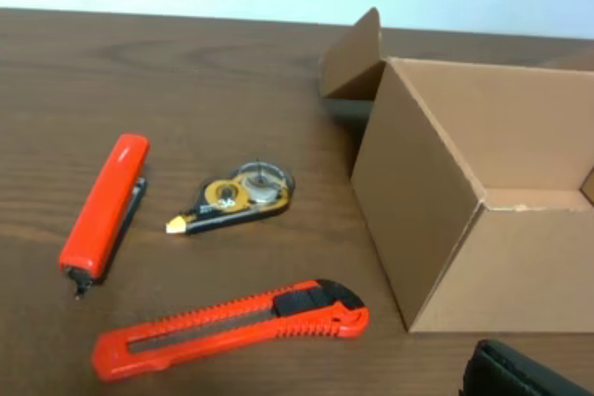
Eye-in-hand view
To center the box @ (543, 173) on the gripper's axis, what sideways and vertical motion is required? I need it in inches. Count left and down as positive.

[-9.6, 3.7]

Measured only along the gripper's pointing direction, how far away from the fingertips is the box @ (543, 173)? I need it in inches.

11.3

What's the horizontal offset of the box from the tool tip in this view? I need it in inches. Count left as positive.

-9.6

